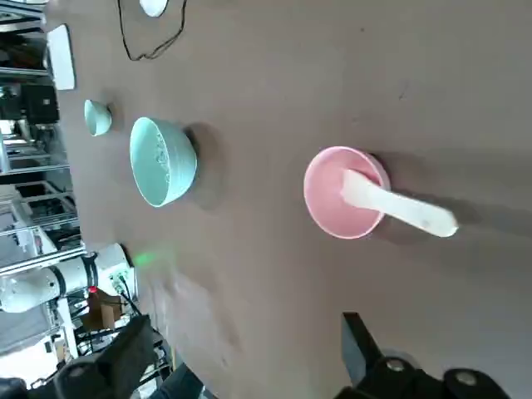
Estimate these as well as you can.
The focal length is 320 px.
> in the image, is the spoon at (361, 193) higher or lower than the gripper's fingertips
higher
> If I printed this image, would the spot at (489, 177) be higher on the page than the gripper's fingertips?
yes
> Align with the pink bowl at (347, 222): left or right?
right
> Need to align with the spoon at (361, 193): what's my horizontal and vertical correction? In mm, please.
130 to the right, 34 up
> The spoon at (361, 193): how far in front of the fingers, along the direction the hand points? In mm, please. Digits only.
269
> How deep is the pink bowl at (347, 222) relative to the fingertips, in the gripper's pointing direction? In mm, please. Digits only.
284
